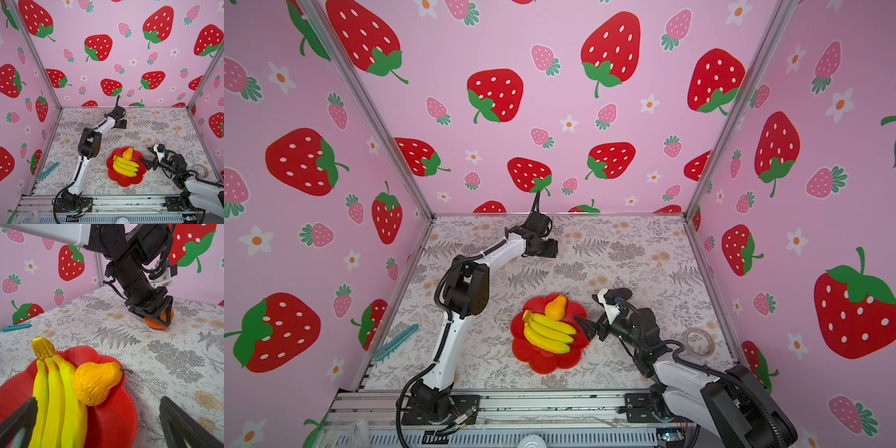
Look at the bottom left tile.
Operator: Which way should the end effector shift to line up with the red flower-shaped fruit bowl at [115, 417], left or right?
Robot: right
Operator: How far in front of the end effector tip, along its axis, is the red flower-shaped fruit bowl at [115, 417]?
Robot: 5.3 cm
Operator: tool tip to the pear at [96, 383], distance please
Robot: 10.5 cm
